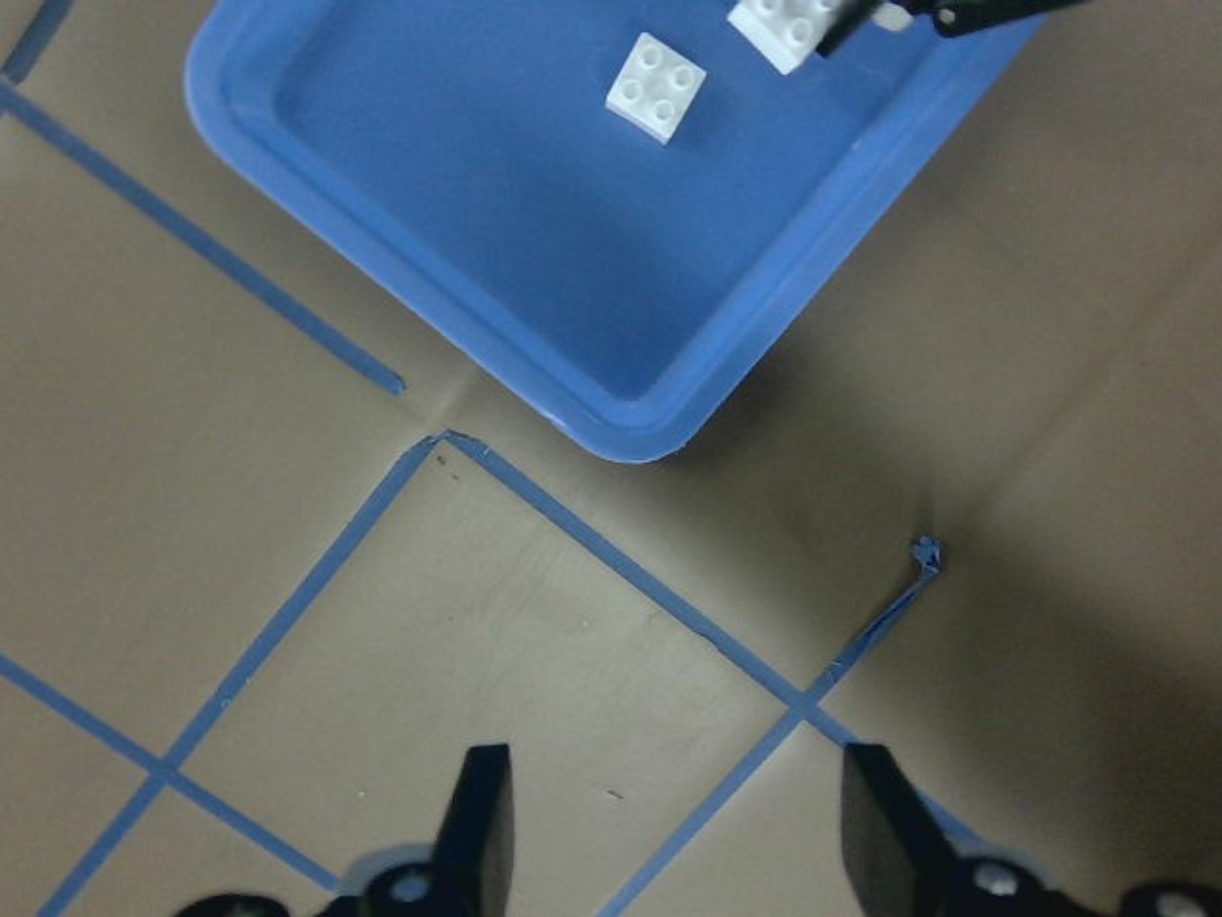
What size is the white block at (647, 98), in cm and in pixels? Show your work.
True size ≈ 3.5 cm
Edge pixels: (632, 124), (676, 52)
Size in the image = sqrt((676 - 632)^2 + (124 - 52)^2) = 84 px
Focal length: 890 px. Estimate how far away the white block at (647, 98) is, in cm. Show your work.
Depth = focal length * true size / size in the image = 890 * 3.5 / 84 = 37.1 cm
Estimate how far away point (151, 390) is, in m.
0.422
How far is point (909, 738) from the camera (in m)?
0.475
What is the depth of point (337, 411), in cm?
42.7
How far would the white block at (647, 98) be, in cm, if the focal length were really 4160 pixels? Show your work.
Depth = focal length * true size / size in the image = 4160 * 3.5 / 84 = 173.3 cm
